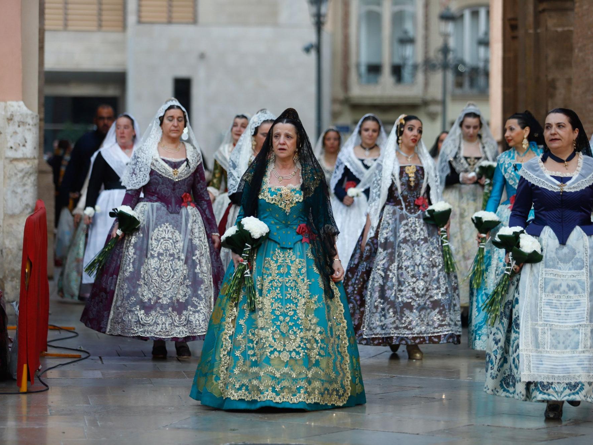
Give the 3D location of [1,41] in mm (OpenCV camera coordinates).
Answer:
(-2766, -1691, 17283)

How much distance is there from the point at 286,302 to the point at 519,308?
1.44 meters

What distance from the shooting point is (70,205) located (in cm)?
2248

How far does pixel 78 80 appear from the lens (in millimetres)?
56244

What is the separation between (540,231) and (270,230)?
175cm

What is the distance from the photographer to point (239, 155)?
690 inches

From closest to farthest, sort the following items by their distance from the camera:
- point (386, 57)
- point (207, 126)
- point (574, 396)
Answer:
point (574, 396)
point (207, 126)
point (386, 57)

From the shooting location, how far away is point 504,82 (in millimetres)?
29159

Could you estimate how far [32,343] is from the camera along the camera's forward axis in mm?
11993

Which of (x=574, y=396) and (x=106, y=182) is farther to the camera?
(x=106, y=182)

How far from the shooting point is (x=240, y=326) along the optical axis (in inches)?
446

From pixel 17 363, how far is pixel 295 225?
208 centimetres

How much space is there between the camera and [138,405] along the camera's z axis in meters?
11.6

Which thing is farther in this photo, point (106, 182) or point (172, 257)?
point (106, 182)

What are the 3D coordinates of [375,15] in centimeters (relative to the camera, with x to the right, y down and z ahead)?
(286, -743, 6633)

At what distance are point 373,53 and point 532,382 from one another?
56523 mm

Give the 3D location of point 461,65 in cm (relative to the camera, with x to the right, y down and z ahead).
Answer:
(586, -560, 6570)

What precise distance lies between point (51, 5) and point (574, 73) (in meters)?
30.4

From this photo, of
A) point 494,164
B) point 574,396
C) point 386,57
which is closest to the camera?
point 574,396

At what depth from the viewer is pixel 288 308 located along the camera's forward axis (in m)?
11.4

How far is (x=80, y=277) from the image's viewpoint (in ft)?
69.9

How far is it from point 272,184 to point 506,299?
5.68 feet

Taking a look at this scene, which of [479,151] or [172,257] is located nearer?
[172,257]
